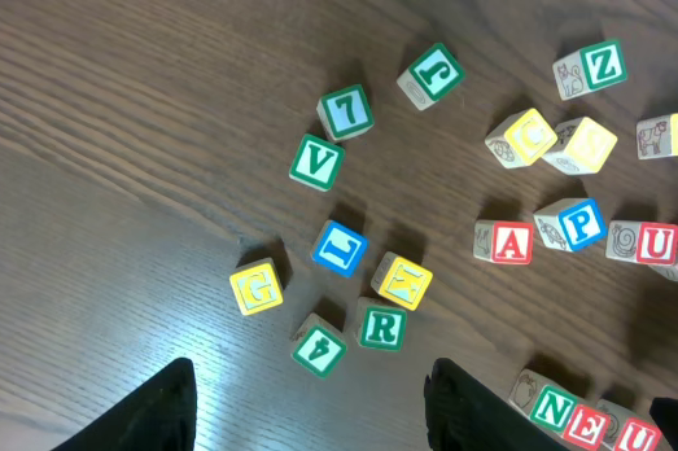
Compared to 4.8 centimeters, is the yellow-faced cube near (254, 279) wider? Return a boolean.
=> False
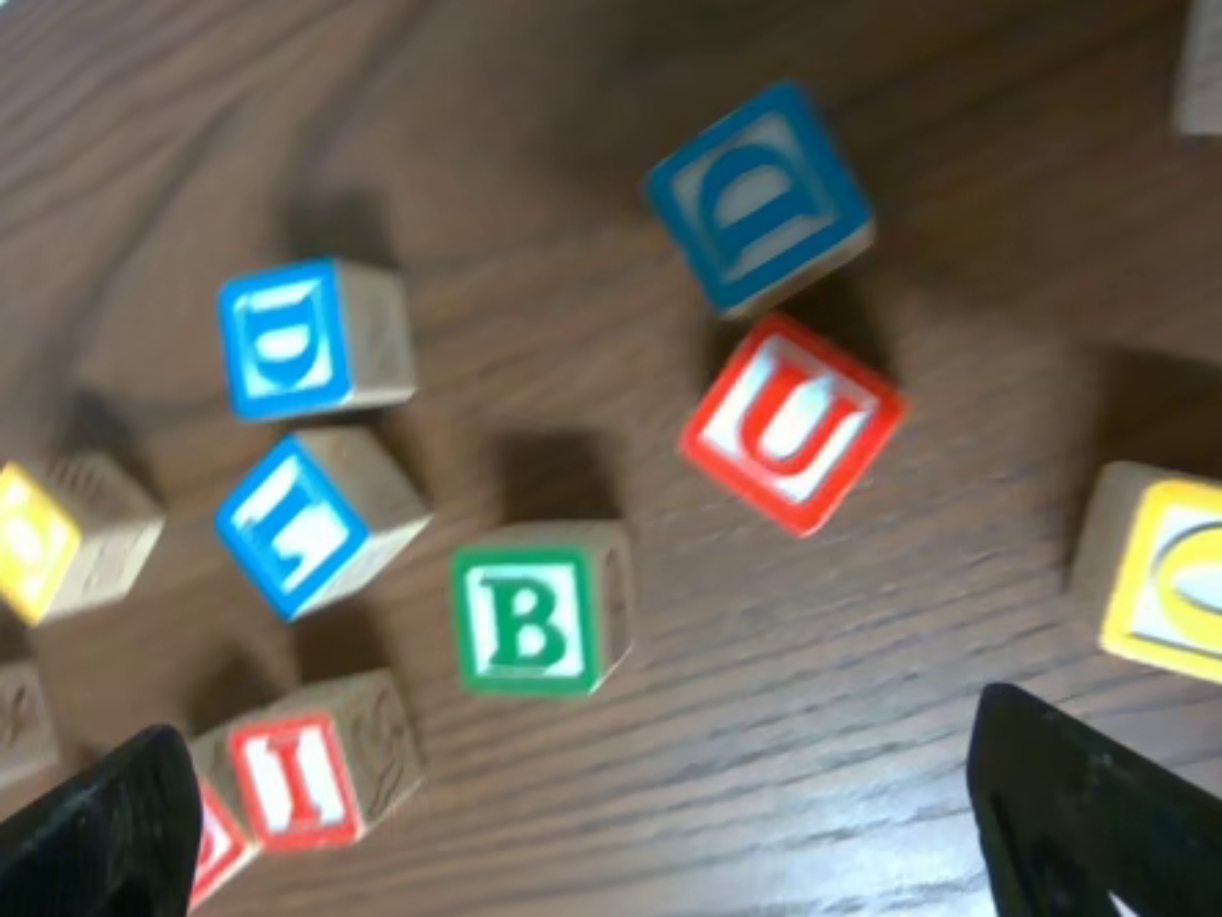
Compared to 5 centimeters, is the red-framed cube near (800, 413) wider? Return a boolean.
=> False
